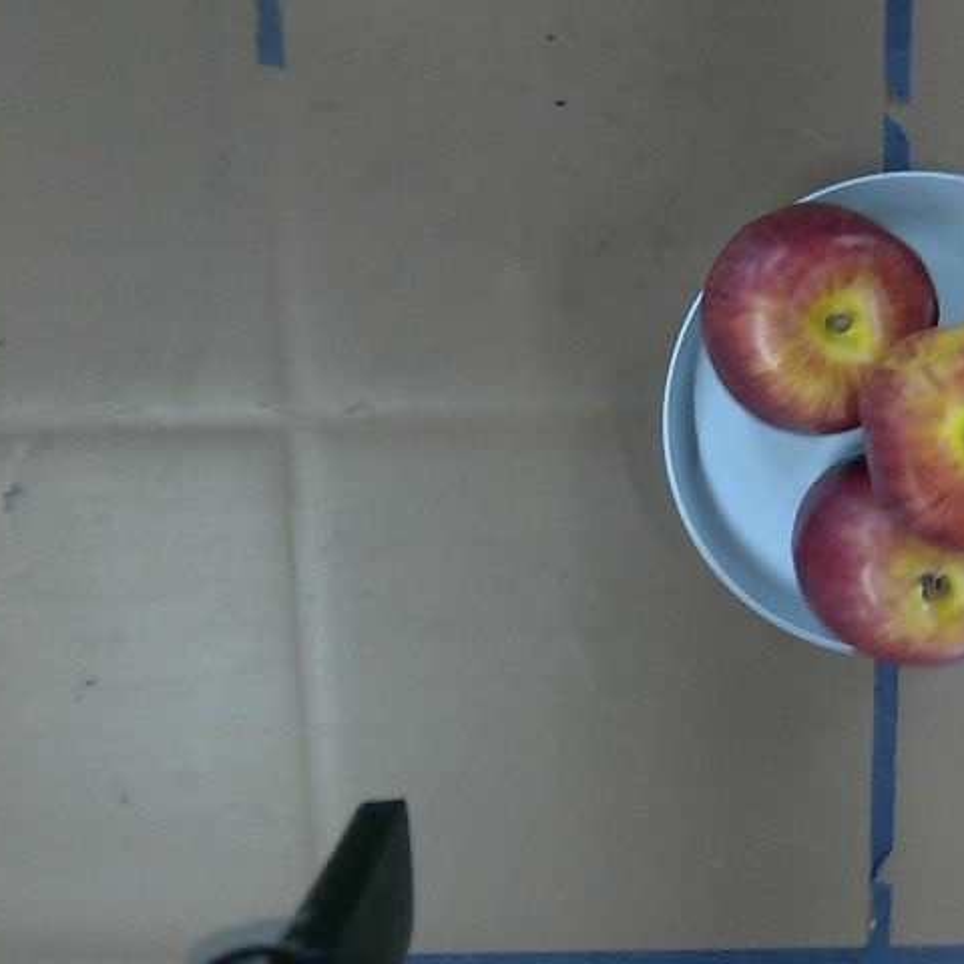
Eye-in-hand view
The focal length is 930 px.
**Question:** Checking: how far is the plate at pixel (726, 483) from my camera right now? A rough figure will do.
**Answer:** Roughly 0.37m.

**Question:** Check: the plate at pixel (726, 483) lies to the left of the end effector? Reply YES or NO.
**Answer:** NO

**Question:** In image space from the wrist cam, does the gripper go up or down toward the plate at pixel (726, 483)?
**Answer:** Go up to aim at the plate at pixel (726, 483).

